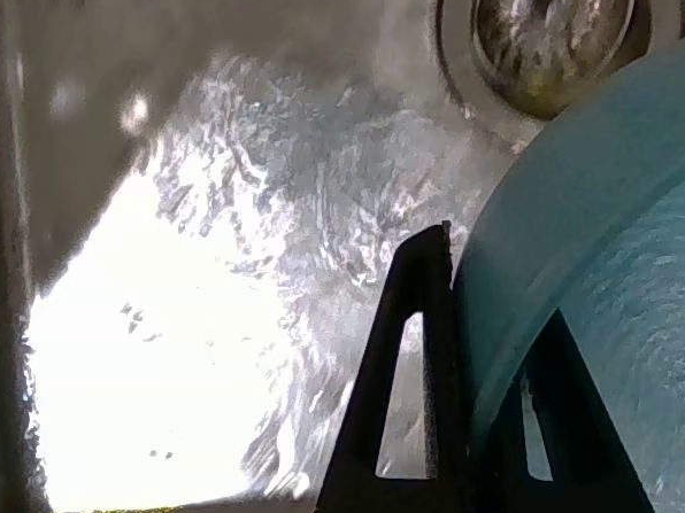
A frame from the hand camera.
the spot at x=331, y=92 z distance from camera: 0.315 m
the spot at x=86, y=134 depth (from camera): 0.306 m
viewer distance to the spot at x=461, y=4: 0.313 m
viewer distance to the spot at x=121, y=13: 0.298 m
